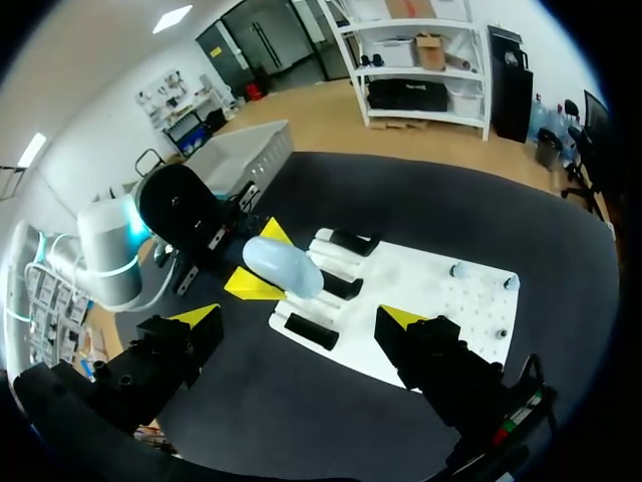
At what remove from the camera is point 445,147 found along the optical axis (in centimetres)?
128.1

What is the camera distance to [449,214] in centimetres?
25.3

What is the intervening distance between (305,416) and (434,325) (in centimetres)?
21.1

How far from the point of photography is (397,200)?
0.987 ft

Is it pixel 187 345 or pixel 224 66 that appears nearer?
pixel 187 345

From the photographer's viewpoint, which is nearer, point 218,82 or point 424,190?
point 424,190

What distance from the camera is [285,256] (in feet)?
0.39

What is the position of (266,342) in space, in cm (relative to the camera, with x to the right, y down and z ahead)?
(-5.4, 14.2, 25.0)

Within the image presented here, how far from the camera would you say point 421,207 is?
0.28m

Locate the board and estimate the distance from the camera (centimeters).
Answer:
[431,290], 20.6 centimeters

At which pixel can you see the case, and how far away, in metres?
[285, 270], 0.117 metres

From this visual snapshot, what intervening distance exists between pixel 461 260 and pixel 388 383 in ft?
0.55

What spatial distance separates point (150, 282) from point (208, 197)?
408 millimetres

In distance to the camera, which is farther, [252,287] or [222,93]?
[222,93]

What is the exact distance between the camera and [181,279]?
169 millimetres

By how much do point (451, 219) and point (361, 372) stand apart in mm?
230

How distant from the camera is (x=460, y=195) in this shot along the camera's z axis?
26.1 centimetres

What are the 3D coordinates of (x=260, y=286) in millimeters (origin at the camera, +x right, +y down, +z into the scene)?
(-32, 36, 141)

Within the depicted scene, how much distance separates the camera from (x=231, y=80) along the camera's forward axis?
3370mm
